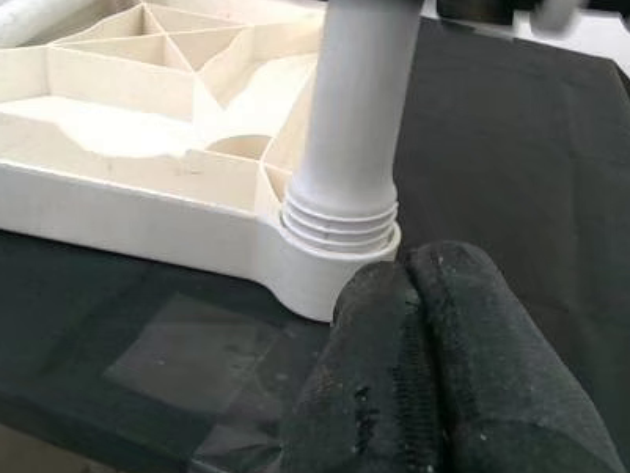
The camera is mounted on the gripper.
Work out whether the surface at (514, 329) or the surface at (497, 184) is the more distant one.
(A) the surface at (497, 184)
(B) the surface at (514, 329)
A
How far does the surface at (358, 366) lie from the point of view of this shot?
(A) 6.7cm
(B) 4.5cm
A
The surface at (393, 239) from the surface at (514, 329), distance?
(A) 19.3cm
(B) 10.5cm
A
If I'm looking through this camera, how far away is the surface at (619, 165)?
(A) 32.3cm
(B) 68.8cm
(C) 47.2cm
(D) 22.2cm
C
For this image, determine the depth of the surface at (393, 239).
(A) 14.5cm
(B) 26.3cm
B
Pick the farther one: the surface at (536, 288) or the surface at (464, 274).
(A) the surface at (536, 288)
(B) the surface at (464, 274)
A
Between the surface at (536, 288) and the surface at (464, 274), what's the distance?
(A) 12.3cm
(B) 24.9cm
B
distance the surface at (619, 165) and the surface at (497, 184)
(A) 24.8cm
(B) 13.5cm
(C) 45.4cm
B
